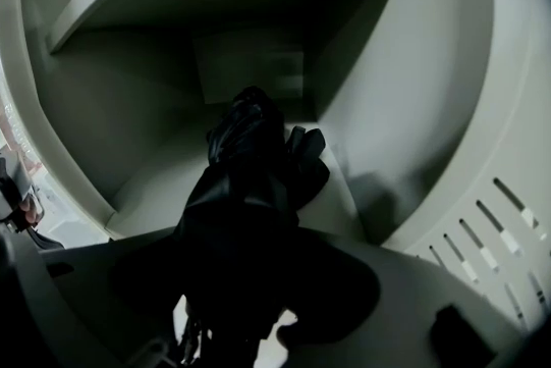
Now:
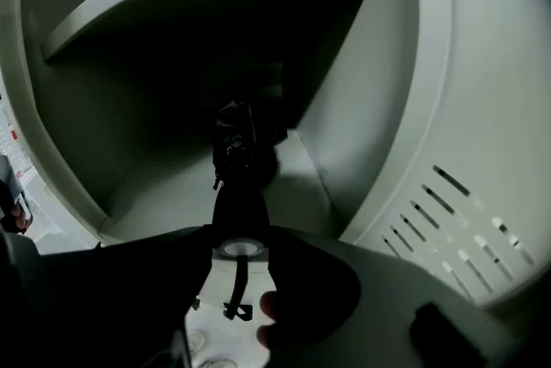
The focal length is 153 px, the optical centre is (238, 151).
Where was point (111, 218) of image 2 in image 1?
[119, 213]
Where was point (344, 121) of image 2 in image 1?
[377, 114]
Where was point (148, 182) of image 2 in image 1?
[158, 177]
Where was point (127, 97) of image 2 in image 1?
[138, 88]
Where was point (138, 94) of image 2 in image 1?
[149, 85]
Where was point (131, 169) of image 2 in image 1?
[143, 163]
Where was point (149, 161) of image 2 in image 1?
[161, 154]
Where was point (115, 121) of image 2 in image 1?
[125, 114]
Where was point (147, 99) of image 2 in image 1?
[159, 90]
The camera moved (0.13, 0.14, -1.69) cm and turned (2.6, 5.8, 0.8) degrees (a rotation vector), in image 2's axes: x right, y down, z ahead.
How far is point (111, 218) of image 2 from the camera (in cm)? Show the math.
In image 1: (119, 213)
Lens distortion: too large to triangulate
Depth ≈ 14.3 cm
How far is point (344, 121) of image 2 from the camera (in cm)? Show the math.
In image 1: (377, 114)
Lens distortion: too large to triangulate
Depth ≈ 12.0 cm
